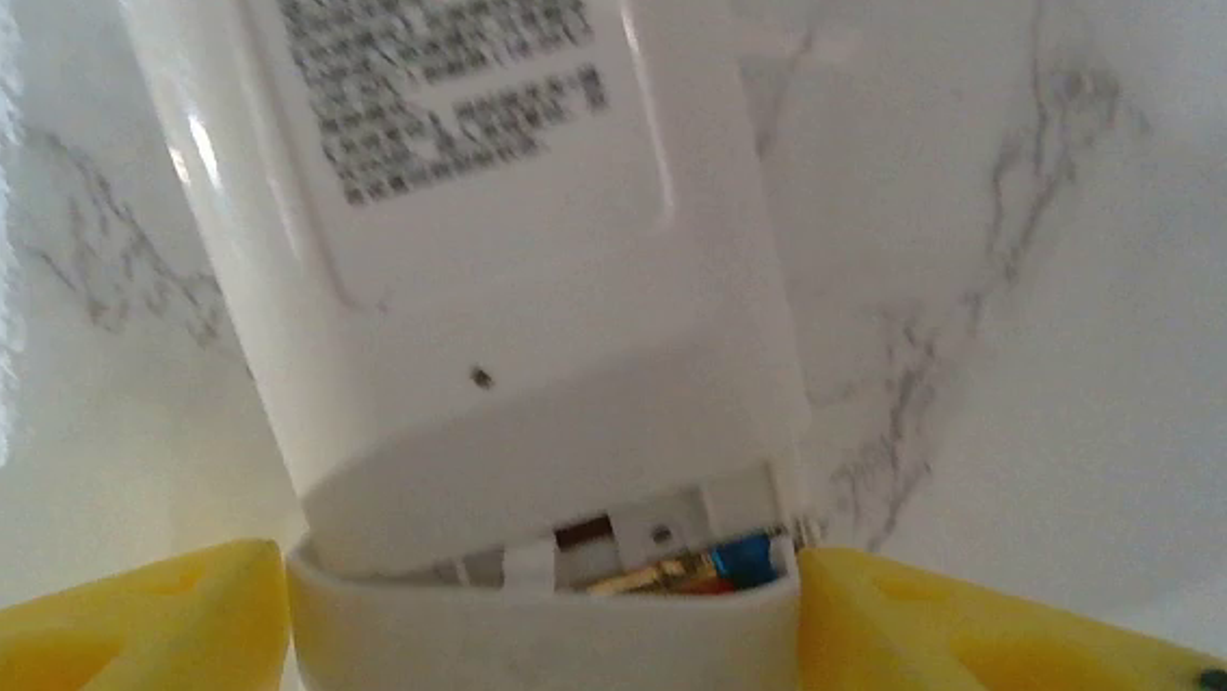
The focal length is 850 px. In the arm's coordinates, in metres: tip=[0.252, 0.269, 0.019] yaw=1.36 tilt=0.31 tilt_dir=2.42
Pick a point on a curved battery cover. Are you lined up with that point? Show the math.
Curved battery cover: at (546, 672)
Going straight down, the gripper lands at: (539, 585)
Gap right in the image ~ 0.000 m
Gap up in the image ~ -0.003 m
Image right, in the arm's axes = (cos(yaw), sin(yaw)) = (cos(1.36), sin(1.36)) = (0.209, 0.978)
Image up, in the arm's axes = (-sin(yaw), cos(yaw)) = (-0.978, 0.209)
Move = gap right * image right + gap up * image up = 0.000 * (0.209, 0.978) + (-0.003) * (-0.978, 0.209) = (0.003, -0.001) m
New position = tip + move = (0.252, 0.269) + (0.003, -0.001) = (0.255, 0.268) m
Length of the move = sqrt(0.003**2 + (-0.001)**2) = 0.003 m
Lined up (within 0.02 m)? 0.003 < 0.02, so yes
